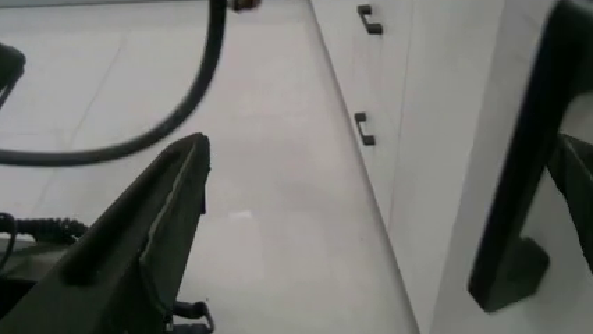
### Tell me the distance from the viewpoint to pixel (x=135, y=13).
203.2 centimetres

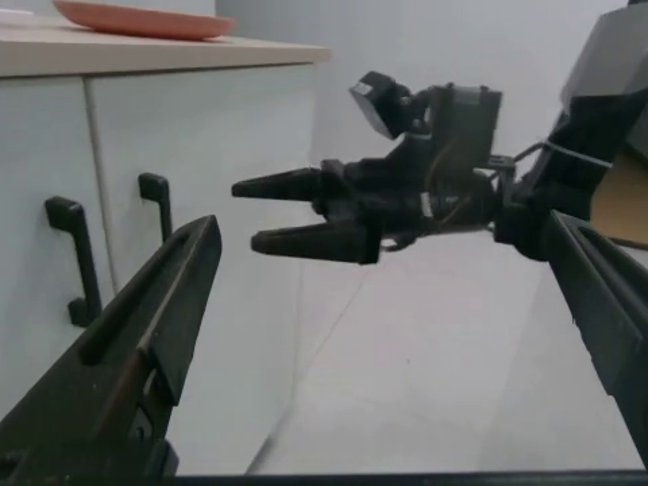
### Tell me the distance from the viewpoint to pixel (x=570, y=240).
10.6 centimetres

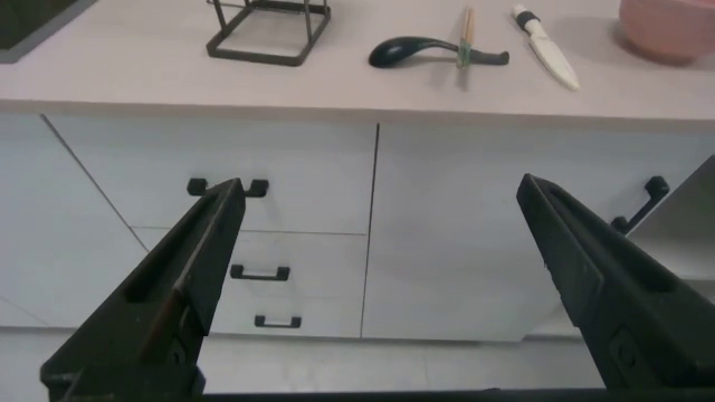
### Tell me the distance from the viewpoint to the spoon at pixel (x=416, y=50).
41.6 centimetres

